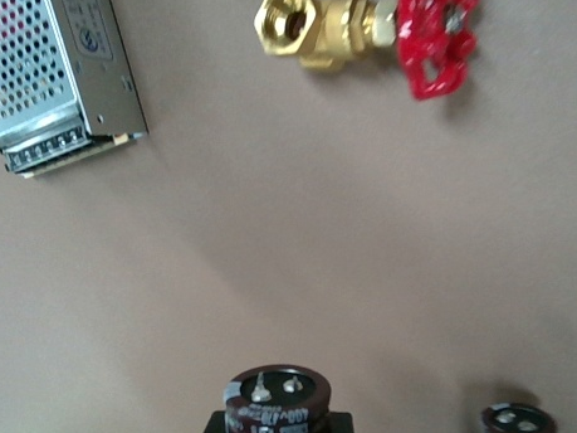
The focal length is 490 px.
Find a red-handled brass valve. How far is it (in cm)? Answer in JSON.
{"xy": [329, 33], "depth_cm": 17.6}
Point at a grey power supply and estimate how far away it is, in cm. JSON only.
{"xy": [20, 43], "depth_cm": 22.7}
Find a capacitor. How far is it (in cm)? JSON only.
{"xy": [517, 431], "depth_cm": 19.6}
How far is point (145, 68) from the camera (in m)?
0.245
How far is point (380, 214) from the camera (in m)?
0.217
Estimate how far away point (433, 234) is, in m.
0.210
